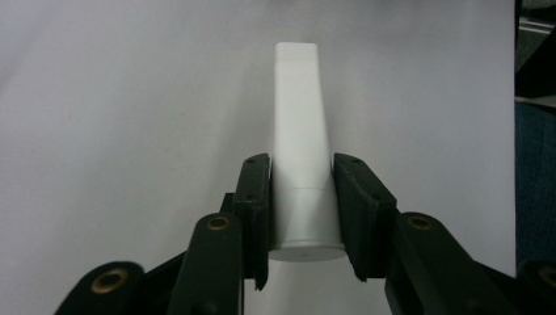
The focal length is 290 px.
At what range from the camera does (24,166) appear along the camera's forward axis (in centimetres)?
17.0

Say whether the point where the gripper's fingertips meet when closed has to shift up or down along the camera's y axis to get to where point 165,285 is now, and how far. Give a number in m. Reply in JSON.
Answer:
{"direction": "down", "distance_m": 0.020}

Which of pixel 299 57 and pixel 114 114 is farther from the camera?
pixel 114 114

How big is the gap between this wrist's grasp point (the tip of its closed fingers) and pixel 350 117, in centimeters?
7.8

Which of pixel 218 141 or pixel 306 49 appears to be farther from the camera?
pixel 218 141

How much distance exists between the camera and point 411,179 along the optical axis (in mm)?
161

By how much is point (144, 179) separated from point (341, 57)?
0.480 ft

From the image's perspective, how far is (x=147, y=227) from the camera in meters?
0.156

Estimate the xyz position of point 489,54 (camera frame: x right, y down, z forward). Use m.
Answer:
(0.140, -0.068, 0.187)

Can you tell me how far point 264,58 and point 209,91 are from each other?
43 mm

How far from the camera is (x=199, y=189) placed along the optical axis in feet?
0.534

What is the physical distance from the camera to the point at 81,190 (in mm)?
164

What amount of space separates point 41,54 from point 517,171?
35.7cm

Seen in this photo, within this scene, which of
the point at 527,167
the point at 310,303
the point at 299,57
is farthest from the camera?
the point at 527,167

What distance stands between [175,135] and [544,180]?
0.263 m

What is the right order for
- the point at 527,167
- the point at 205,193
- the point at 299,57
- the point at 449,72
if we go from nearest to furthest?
the point at 299,57 → the point at 205,193 → the point at 449,72 → the point at 527,167

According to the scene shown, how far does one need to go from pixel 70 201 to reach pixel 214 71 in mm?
116

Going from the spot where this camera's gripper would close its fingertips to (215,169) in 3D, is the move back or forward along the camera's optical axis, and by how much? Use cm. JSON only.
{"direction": "forward", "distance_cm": 5.3}

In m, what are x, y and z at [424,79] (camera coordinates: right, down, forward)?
(0.094, -0.050, 0.182)

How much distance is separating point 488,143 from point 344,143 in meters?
0.085

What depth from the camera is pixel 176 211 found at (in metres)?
0.159

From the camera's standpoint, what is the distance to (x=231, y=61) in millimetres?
192

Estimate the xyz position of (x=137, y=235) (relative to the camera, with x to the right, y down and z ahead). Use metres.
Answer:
(-0.077, 0.043, 0.155)

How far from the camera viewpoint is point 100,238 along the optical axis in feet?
0.508

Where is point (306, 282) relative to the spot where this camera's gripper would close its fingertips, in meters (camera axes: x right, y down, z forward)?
(0.005, 0.056, 0.031)

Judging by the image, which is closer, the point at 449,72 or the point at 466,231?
the point at 466,231

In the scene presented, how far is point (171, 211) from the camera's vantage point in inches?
6.25
